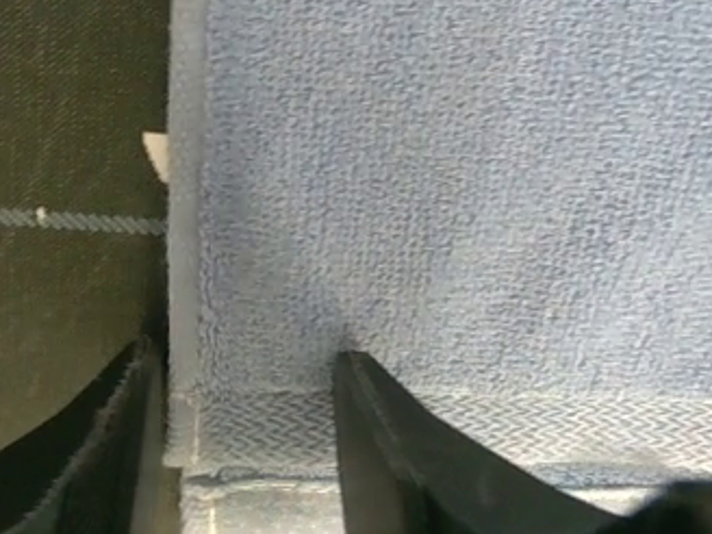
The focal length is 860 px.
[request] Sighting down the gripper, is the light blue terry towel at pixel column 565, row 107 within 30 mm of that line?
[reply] No
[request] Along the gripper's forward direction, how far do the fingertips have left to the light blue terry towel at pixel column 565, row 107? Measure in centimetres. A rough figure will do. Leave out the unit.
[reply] 3
